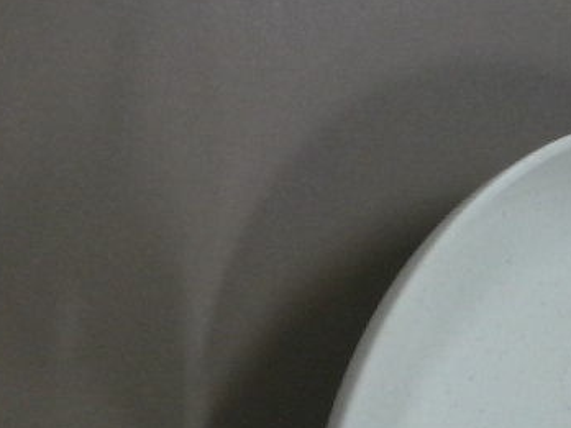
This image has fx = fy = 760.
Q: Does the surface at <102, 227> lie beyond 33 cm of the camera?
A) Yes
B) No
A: B) No
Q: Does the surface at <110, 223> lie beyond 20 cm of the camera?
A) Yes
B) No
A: B) No
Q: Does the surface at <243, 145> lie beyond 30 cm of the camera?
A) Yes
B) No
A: B) No
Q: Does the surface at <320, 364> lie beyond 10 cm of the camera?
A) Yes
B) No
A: A) Yes
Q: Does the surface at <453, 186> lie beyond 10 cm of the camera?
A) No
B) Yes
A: B) Yes
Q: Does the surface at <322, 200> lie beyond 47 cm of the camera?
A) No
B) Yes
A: A) No
